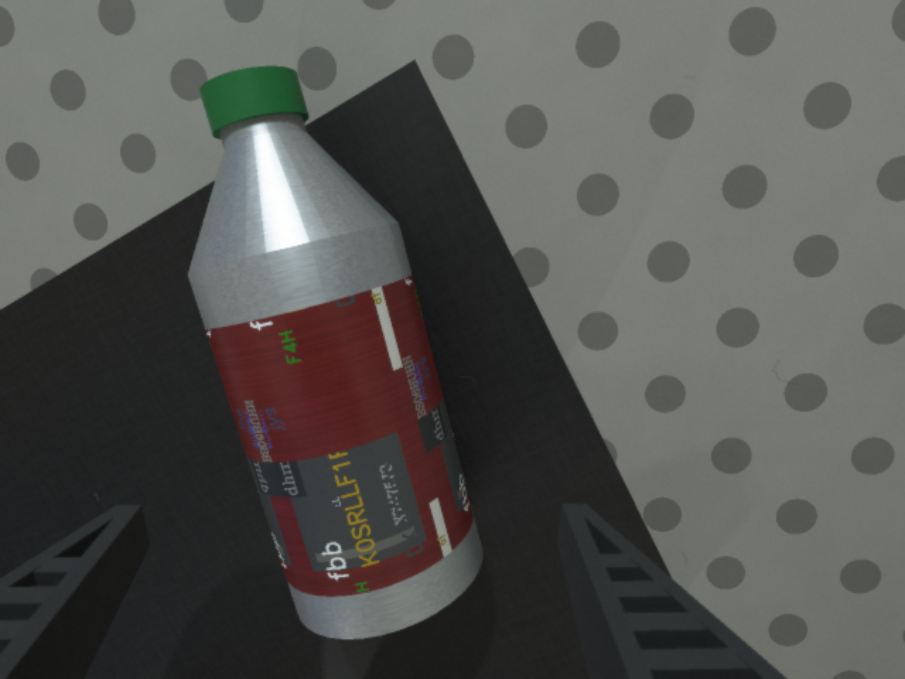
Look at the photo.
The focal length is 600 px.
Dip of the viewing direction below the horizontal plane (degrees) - 76°
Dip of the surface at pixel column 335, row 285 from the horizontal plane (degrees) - 33°
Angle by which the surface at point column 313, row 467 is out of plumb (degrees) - 90°
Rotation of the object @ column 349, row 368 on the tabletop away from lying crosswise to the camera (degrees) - 76°
